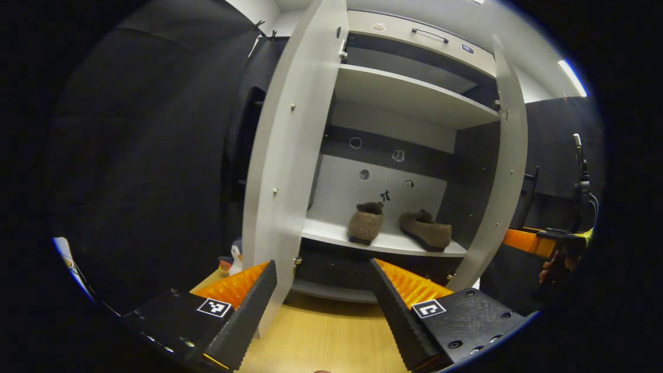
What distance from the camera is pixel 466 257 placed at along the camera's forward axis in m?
0.40

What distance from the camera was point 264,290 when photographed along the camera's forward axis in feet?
0.37

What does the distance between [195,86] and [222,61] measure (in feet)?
0.77

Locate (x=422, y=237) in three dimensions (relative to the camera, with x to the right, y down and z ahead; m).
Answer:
(0.241, 0.156, 0.445)

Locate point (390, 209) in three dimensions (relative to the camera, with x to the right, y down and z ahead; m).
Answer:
(0.225, 0.101, 0.687)

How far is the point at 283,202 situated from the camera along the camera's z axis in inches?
8.72

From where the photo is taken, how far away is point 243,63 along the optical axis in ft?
2.57

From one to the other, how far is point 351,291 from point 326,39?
679 mm

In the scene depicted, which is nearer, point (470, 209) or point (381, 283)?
point (381, 283)

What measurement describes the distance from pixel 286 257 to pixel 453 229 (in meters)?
0.54

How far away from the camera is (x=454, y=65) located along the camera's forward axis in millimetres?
392

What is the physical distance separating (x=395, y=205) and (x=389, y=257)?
0.24m

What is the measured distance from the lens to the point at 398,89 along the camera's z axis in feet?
1.46

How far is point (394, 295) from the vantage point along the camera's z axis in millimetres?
89

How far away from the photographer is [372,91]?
0.50m

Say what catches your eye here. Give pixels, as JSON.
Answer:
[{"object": "wooden floor", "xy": [319, 343]}, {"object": "small toy", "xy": [234, 259]}]

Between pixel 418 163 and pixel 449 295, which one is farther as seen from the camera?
pixel 418 163
